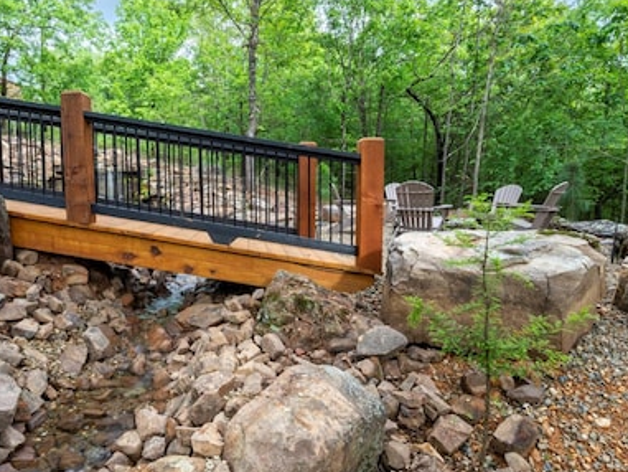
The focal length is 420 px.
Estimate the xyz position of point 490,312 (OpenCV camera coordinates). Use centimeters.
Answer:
(86, 38, 230)

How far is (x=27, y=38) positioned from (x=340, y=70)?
10.7 meters

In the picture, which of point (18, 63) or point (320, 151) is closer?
point (320, 151)

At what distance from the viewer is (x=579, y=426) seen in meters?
2.54

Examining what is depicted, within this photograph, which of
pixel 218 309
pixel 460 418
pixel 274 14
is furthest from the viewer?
pixel 274 14

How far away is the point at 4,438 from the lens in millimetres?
2002

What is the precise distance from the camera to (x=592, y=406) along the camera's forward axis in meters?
2.68

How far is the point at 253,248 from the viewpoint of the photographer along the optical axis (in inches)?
150

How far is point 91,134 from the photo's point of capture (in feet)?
11.5

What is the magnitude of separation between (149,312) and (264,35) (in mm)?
10680

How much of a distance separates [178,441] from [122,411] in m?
0.70

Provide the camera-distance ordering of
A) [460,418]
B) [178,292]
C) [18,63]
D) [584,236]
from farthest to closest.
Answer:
[18,63], [584,236], [178,292], [460,418]

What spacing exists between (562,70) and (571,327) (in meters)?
10.1

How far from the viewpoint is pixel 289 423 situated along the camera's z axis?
1848mm

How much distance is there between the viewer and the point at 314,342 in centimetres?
301

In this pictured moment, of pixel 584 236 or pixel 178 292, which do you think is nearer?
pixel 178 292

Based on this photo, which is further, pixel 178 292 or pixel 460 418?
pixel 178 292

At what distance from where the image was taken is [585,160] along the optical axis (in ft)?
36.9

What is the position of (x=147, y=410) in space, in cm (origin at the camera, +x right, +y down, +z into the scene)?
(-98, 101, 232)

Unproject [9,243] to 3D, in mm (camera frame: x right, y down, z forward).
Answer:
(-2781, 70, 3376)

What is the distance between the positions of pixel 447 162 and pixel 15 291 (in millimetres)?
13497

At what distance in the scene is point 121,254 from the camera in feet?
11.9

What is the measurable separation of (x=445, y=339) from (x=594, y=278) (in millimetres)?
1522
